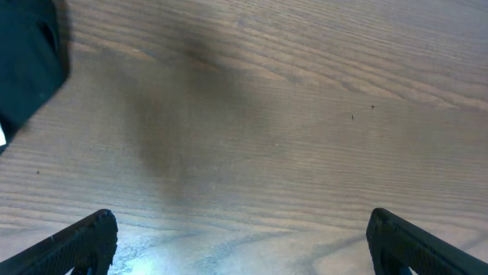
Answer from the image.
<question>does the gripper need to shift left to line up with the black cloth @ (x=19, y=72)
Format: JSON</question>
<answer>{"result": true}</answer>
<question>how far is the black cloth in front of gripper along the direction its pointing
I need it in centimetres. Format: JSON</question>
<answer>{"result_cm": 16.0}</answer>
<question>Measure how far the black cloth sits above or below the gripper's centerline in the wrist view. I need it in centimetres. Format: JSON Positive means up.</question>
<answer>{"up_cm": 1.5}</answer>
